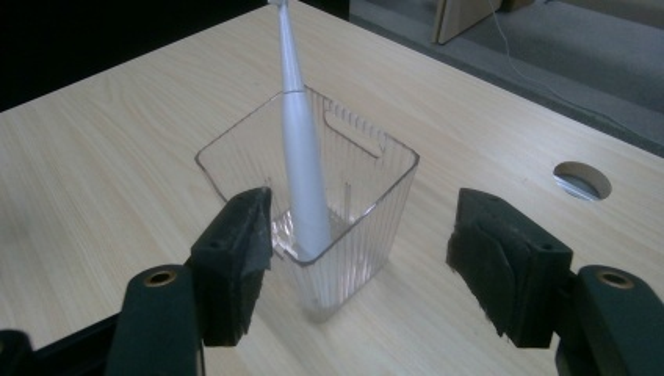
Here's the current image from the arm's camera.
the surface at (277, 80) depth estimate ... 0.445 m
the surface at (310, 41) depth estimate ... 0.510 m
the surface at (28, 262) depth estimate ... 0.288 m
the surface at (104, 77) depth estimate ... 0.467 m
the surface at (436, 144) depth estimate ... 0.362 m
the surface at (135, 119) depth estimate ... 0.406 m
